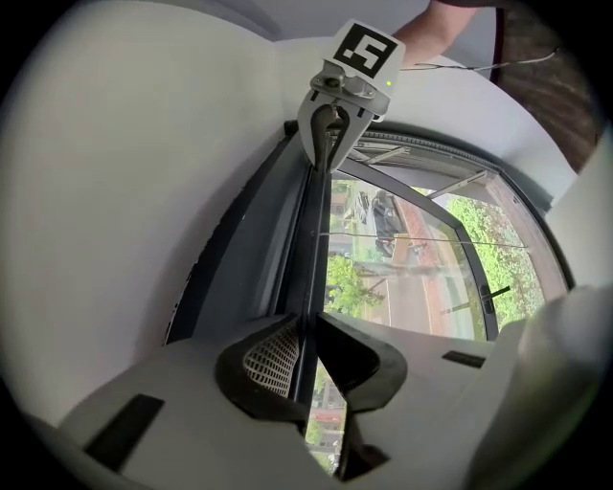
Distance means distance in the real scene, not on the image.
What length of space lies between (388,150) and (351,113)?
0.337 metres

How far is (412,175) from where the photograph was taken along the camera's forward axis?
438 millimetres

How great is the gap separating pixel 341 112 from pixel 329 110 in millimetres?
15

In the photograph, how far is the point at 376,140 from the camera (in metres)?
0.350

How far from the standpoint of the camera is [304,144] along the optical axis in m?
0.176

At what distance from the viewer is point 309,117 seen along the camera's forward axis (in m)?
0.153

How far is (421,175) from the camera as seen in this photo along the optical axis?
0.426 meters

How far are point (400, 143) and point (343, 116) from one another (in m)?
0.332

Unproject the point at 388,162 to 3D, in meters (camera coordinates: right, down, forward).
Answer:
(0.276, -0.279, 0.412)

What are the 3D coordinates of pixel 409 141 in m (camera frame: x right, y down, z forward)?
(0.308, -0.312, 0.325)

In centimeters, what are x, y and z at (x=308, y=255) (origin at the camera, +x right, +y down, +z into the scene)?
(0.2, 0.9, 12.9)

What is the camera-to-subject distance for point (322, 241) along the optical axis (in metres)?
0.137

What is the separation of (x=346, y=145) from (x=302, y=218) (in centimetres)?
11.9

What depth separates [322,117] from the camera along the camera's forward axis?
0.504ft

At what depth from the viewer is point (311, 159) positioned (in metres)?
0.179

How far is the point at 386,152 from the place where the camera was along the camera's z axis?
1.252ft
